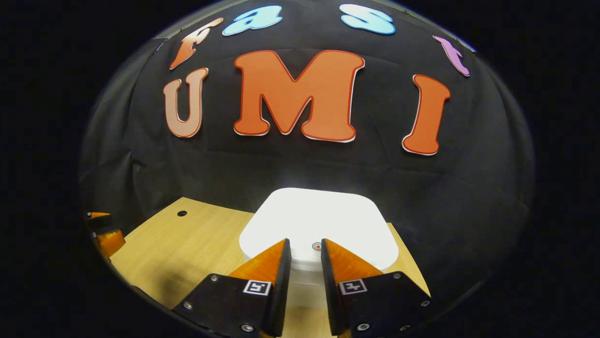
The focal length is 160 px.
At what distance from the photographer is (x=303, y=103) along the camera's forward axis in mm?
349

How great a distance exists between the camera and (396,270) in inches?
12.15

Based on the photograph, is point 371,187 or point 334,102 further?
point 371,187

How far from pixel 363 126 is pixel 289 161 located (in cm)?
23.4

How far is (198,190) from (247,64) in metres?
0.59

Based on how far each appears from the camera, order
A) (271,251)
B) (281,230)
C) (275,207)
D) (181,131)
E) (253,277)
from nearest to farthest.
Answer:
1. (253,277)
2. (271,251)
3. (281,230)
4. (275,207)
5. (181,131)

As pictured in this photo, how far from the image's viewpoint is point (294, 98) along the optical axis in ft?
1.13

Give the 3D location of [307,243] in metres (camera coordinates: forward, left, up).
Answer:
(0.151, -0.008, -0.091)

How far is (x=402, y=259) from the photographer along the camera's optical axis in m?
0.35

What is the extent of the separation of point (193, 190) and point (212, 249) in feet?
1.20

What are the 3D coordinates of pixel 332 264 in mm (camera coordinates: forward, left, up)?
(89, -23, -77)

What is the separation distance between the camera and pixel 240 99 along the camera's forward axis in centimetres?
36.2

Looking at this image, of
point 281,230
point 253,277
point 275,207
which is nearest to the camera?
point 253,277

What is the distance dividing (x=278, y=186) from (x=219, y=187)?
254 millimetres

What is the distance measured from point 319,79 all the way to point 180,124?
1.662 feet

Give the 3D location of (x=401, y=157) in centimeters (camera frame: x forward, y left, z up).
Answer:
(39.5, -30.4, 4.4)

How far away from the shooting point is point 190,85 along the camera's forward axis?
34.2 centimetres

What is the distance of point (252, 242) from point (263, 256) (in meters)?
0.05

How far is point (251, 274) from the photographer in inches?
2.94

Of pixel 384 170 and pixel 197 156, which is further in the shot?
pixel 197 156

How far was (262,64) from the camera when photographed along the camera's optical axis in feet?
1.00

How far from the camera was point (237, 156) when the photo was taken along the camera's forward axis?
1.502 feet

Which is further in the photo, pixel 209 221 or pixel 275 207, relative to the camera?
pixel 209 221
